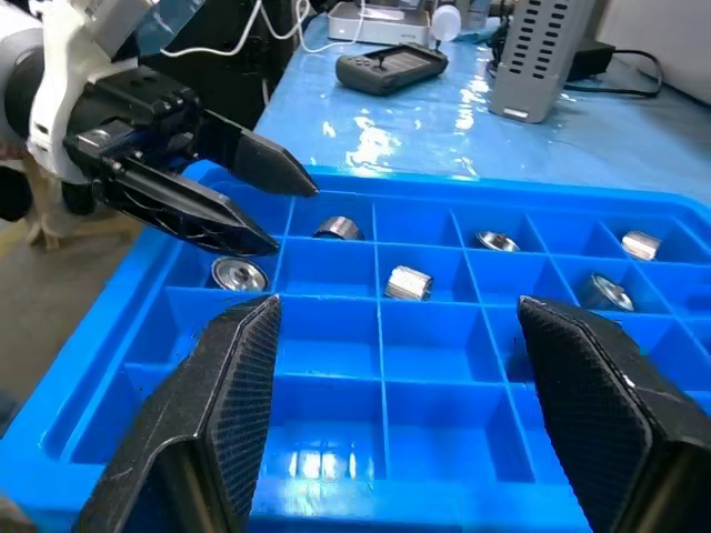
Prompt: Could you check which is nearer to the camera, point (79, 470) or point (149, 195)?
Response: point (79, 470)

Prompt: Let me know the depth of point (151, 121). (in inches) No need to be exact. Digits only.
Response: 8

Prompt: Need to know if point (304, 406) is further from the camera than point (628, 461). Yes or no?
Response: Yes.

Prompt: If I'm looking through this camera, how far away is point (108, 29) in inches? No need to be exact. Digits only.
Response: 7

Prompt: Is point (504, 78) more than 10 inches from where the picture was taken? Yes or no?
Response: Yes.

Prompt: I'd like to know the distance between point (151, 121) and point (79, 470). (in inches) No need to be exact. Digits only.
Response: 5

